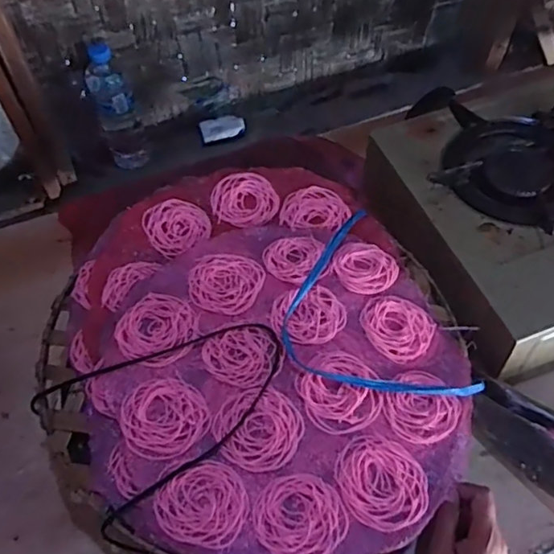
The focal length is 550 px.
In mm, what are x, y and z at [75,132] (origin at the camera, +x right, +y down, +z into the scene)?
(-346, -249, 952)

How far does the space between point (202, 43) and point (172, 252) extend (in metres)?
0.493

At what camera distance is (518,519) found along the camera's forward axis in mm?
546

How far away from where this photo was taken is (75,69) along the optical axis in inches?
35.18

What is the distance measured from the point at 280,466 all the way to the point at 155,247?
0.279 metres

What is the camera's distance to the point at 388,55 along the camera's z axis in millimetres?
1120

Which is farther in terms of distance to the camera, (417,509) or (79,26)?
(79,26)

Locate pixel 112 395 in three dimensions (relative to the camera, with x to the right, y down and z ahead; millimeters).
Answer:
(-156, 113, 526)

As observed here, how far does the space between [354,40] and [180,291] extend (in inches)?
28.04

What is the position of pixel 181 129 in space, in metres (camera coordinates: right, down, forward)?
(-0.178, -0.273, 1.026)

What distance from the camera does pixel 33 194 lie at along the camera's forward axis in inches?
36.26

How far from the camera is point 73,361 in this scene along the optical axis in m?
0.562

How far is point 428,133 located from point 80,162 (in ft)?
1.962

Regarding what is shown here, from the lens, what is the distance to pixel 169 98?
98.3 centimetres

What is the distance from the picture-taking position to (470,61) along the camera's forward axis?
1.145 metres

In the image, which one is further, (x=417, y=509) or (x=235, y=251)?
(x=235, y=251)

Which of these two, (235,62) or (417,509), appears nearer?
(417,509)

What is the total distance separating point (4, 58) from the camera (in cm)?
75.0

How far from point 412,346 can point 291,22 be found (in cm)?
67.5

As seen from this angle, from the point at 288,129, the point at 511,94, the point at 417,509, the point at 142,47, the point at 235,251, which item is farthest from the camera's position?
the point at 288,129

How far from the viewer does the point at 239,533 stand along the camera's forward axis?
1.531 ft

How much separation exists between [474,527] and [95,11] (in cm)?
84.6

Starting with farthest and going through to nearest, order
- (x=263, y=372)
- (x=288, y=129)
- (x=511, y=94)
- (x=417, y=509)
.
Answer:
(x=288, y=129)
(x=511, y=94)
(x=263, y=372)
(x=417, y=509)
